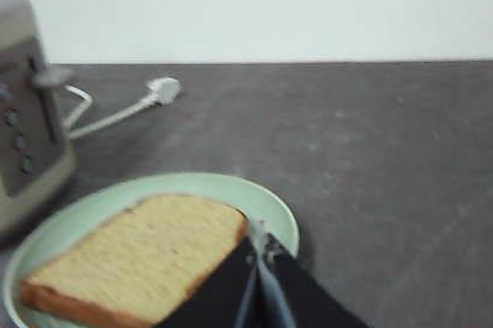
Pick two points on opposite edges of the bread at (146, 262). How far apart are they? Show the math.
Physical span ≈ 14.1 cm
Endpoints: (66, 317), (230, 206)
Span in pixels = √((230 - 66)² + (317 - 206)²) = 198 px
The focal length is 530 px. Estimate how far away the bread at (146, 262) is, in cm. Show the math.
Distance = focal length × physical span / span in pixels = 530 × 14.1 / 198 = 37.7 cm
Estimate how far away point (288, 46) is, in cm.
77.4
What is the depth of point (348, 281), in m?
0.363
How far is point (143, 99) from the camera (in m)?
0.711
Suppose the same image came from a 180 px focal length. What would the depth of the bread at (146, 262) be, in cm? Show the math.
Distance = focal length × physical span / span in pixels = 180 × 14.1 / 198 = 12.8 cm
